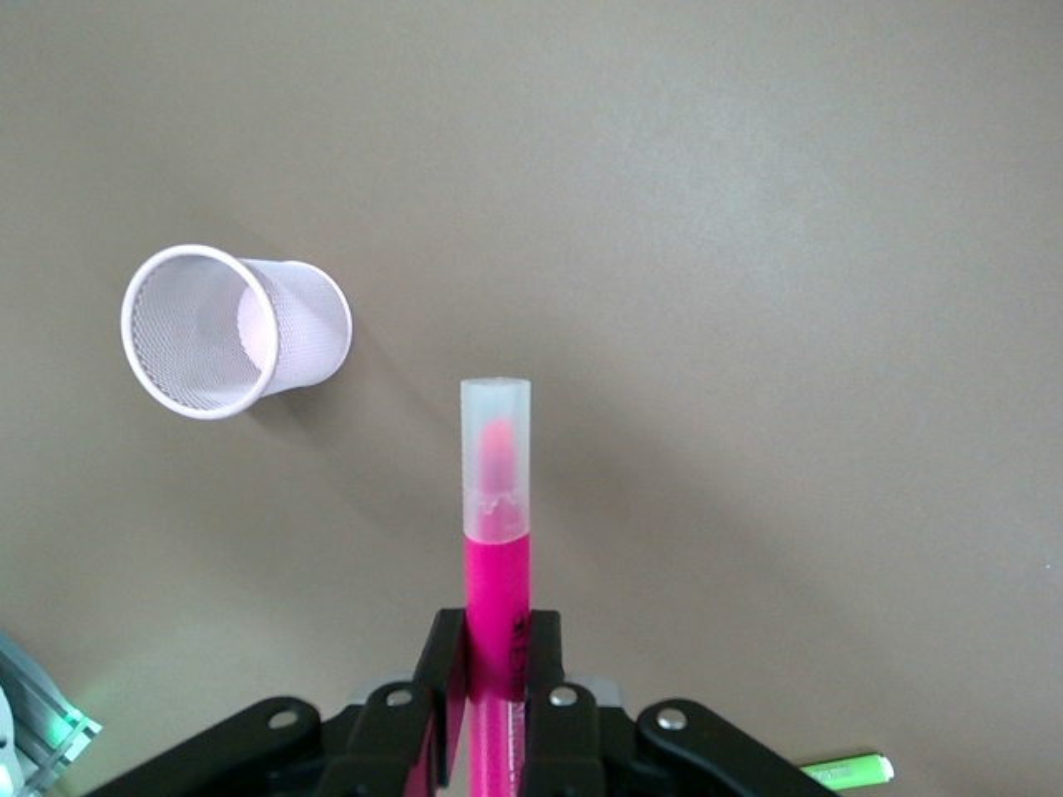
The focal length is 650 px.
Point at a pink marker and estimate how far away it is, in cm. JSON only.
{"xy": [494, 547], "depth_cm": 14.3}
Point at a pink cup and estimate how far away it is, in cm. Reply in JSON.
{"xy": [233, 331], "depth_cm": 41.9}
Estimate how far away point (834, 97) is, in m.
0.345
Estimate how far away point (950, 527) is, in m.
0.374
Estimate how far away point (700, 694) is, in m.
0.421
